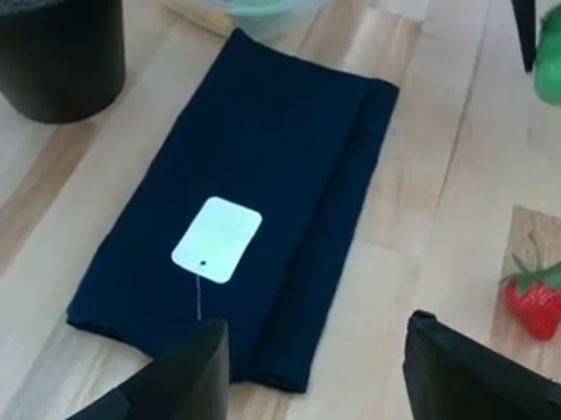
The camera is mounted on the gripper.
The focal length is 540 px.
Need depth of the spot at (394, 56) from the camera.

403 mm

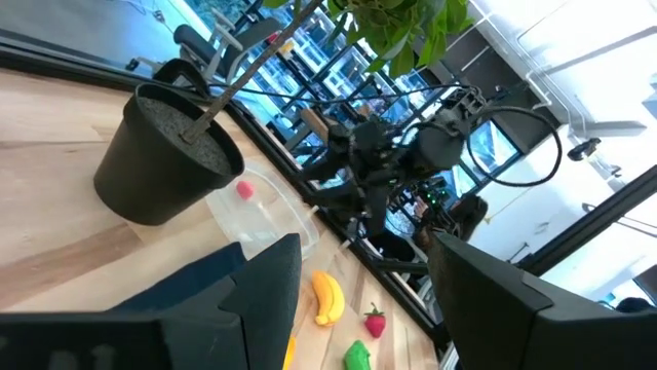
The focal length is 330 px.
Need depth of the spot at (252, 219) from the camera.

497 mm

